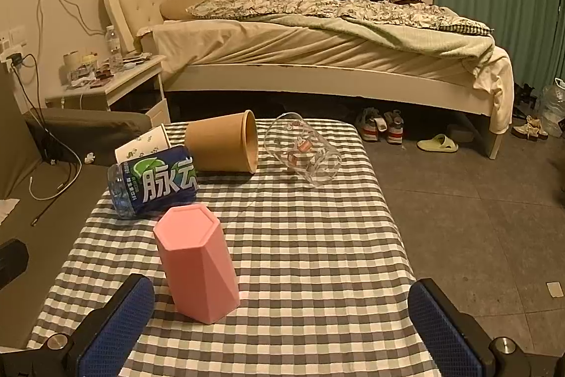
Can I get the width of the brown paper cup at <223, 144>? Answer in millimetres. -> Around 74 millimetres
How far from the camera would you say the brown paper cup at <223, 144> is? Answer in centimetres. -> Around 39.0 centimetres
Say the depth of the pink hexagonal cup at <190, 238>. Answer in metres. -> Around 0.215 metres
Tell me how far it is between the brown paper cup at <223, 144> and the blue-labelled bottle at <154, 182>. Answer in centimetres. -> Around 10.2 centimetres
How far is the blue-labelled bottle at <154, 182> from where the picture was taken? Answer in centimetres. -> Around 34.3 centimetres
